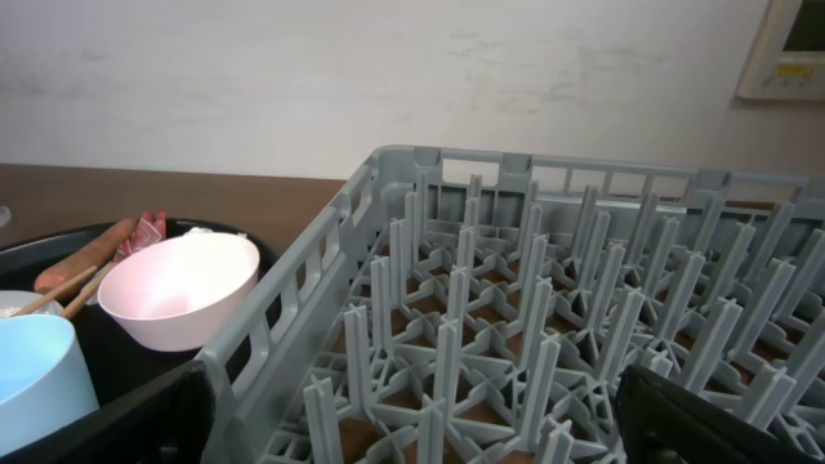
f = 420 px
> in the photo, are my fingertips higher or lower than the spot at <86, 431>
higher
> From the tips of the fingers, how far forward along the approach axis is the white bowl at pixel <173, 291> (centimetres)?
24.0 centimeters
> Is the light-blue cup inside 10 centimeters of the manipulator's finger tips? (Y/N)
N
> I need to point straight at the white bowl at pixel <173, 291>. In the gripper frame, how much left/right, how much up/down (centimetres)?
21.1 centimeters left, then 13.2 centimeters down
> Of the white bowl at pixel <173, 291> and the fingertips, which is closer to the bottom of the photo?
the fingertips
